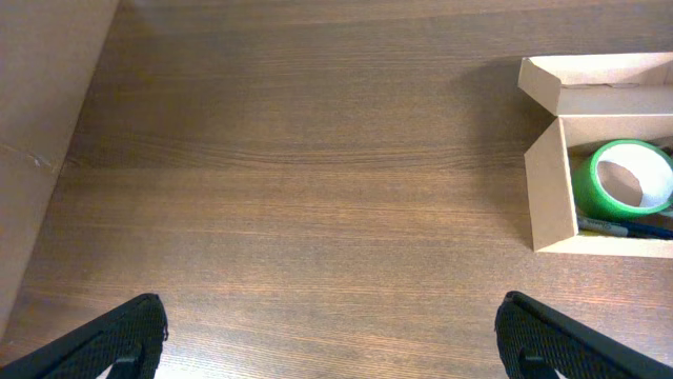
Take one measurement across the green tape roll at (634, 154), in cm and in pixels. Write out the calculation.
Physical size ≈ 9.3 cm
Edges: (622, 140), (622, 219)
Size in pixels = 219 − 140 = 79 px
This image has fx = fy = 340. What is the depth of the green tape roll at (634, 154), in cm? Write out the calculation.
Distance = focal length × physical size ÷ size in pixels = 340 × 9.3 ÷ 79 = 40.0 cm
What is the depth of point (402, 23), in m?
0.566
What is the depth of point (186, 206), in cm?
51.5
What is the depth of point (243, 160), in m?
0.526
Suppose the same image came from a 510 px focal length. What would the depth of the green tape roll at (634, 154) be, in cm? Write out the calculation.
Distance = focal length × physical size ÷ size in pixels = 510 × 9.3 ÷ 79 = 60.0 cm
